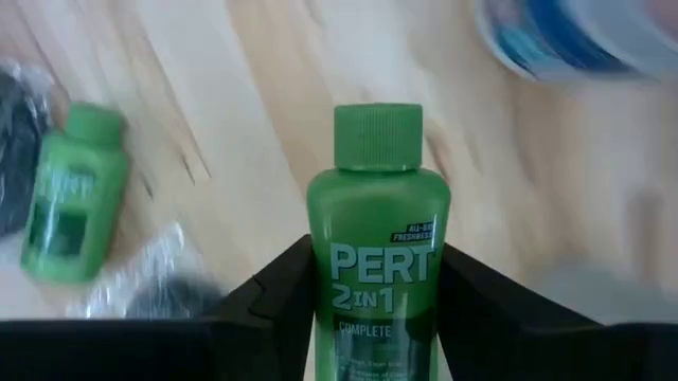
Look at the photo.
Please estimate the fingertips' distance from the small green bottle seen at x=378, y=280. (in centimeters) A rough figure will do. Approx. 3 centimeters
